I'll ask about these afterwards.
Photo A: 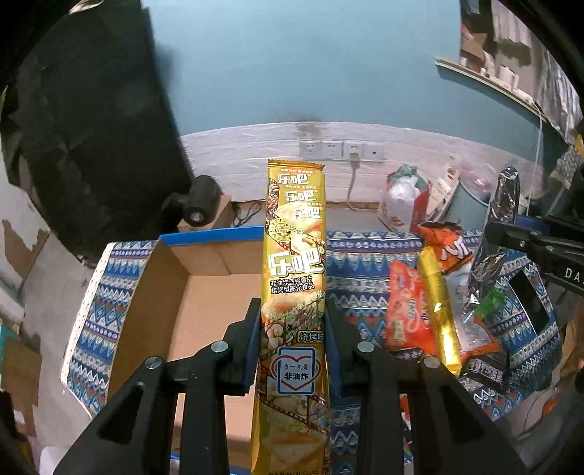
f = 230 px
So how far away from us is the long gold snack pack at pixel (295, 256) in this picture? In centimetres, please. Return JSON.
{"answer_cm": 12.1}
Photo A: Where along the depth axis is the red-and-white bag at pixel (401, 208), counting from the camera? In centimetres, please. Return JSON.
{"answer_cm": 72.8}
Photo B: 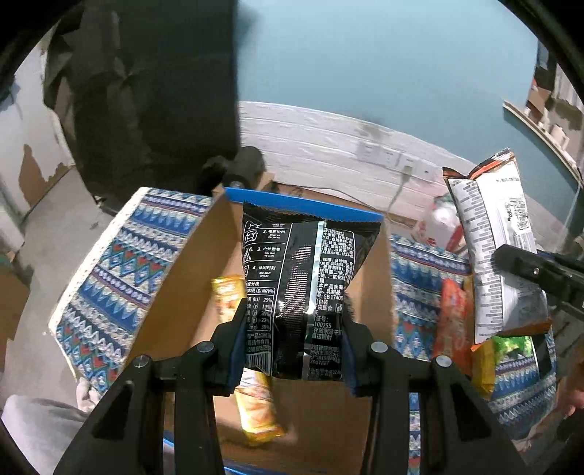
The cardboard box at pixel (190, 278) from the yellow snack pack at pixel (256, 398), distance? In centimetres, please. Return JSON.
{"answer_cm": 16.0}
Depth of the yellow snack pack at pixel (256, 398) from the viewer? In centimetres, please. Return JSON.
{"answer_cm": 19.8}
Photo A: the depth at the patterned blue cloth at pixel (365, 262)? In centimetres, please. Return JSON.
{"answer_cm": 38.3}
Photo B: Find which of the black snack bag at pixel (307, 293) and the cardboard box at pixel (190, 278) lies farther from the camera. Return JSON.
{"answer": "cardboard box"}
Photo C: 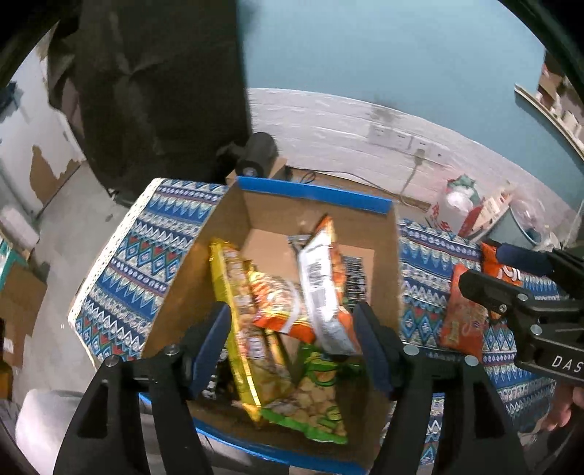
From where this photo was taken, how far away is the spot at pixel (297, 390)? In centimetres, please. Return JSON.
{"answer_cm": 17.0}
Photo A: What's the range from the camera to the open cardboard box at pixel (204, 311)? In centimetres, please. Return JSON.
{"answer_cm": 35.4}
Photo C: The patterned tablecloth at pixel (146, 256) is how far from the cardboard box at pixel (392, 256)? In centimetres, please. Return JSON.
{"answer_cm": 41.1}
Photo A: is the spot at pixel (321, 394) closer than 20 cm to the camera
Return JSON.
{"answer": true}
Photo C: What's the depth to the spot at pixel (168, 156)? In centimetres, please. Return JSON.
{"answer_cm": 53.6}
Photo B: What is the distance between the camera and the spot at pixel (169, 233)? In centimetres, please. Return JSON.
{"answer_cm": 38.5}
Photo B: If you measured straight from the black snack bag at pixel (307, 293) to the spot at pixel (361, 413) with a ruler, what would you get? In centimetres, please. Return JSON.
{"answer_cm": 18.7}
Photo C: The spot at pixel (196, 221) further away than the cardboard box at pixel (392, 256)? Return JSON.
{"answer": true}
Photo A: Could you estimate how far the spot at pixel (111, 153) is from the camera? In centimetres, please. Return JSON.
{"answer_cm": 45.7}
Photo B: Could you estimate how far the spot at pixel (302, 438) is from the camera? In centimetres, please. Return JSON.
{"answer_cm": 19.0}
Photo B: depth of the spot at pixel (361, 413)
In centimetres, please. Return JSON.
{"answer_cm": 17.8}
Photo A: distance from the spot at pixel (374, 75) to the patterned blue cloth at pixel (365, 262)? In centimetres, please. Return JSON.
{"answer_cm": 65.9}
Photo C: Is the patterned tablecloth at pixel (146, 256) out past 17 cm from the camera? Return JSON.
{"answer": true}
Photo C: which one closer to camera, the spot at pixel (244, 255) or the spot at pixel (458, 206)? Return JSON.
{"answer": "spot at pixel (244, 255)"}
